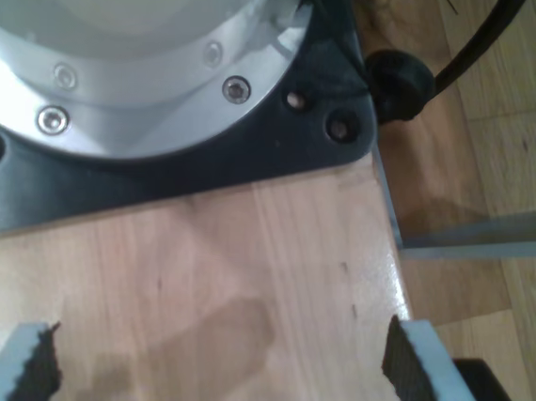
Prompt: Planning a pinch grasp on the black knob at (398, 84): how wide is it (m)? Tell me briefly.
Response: For the black knob at (398, 84), the width is 0.020 meters.

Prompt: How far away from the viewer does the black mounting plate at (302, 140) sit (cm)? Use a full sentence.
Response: The range from the camera to the black mounting plate at (302, 140) is 18.8 centimeters.

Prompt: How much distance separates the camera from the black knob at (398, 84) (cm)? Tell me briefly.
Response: The black knob at (398, 84) sits 18.9 centimeters from the camera.

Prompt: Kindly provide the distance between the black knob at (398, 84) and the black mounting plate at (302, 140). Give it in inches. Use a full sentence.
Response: Measured point to point, the black knob at (398, 84) and the black mounting plate at (302, 140) are 1.4 inches apart.

